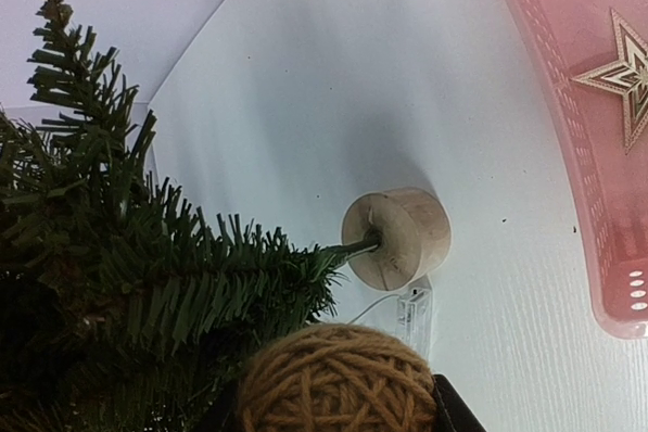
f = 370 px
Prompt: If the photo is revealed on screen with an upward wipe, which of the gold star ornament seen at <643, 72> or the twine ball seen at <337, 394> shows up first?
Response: the twine ball

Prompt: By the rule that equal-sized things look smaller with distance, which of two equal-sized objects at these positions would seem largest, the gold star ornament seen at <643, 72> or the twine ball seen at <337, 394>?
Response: the twine ball

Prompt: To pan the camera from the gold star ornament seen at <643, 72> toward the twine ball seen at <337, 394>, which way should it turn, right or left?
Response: left

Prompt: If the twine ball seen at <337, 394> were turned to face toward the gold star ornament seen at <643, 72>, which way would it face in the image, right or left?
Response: right

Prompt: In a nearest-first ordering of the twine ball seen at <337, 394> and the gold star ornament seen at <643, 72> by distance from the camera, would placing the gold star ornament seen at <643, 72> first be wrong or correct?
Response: wrong

